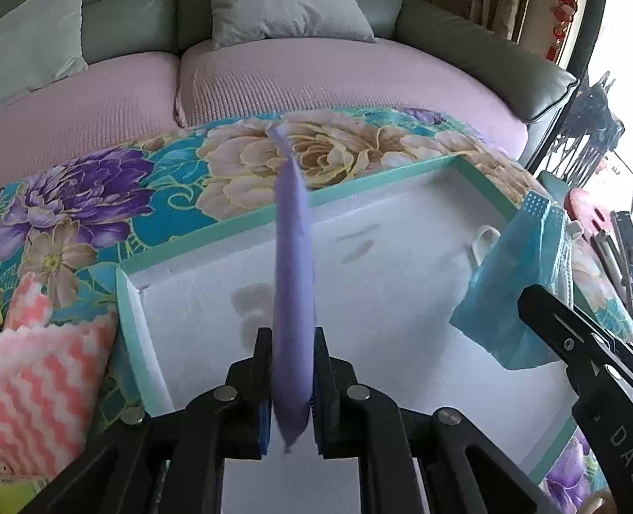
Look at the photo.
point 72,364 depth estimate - 106 millimeters.
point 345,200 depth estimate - 210 millimeters.
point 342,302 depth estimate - 178 millimeters.
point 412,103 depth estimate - 406 millimeters.
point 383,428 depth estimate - 63 millimeters.
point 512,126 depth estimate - 556 millimeters.
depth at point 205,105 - 364 millimeters.
